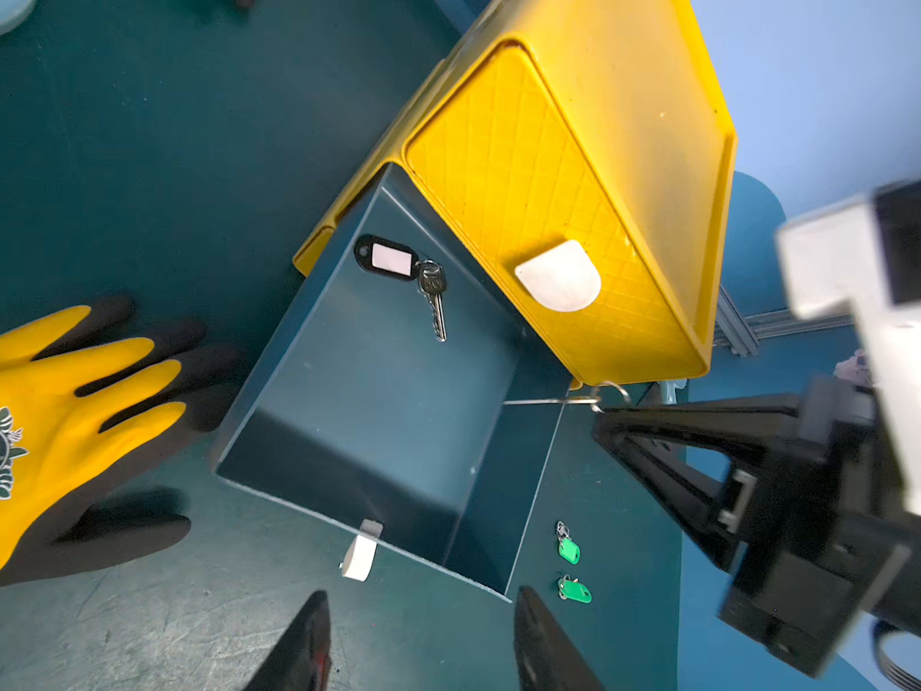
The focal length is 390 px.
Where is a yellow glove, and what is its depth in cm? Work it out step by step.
Pixel: (29, 425)
Edge pixels: (24, 326), (75, 572)
Apparent size = √((75 - 24)² + (572 - 326)²) = 251 px
True size ≈ 12.0 cm
Depth = focal length × true size / apparent size = 390 × 12.0 / 251 = 18.6 cm
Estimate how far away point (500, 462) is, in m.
0.273
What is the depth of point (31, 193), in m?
0.214
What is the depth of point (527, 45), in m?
0.124
